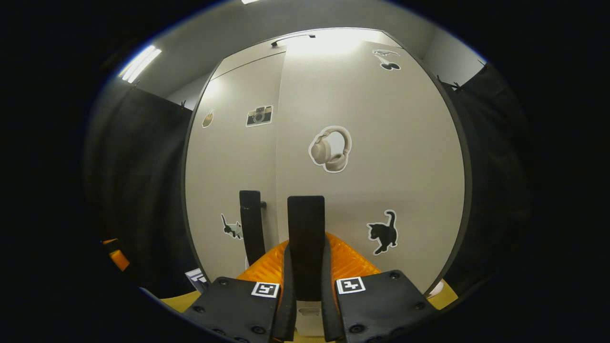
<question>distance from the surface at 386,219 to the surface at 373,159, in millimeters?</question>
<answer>It's about 78 mm.</answer>
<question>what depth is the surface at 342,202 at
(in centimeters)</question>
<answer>Around 16.1 cm.</answer>
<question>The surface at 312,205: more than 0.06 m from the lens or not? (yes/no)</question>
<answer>yes</answer>
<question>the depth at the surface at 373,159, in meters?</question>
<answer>Depth: 0.157 m.</answer>
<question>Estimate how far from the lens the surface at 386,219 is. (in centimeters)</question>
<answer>That's 14.6 cm.</answer>
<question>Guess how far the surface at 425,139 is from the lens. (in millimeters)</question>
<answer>Approximately 141 mm.</answer>
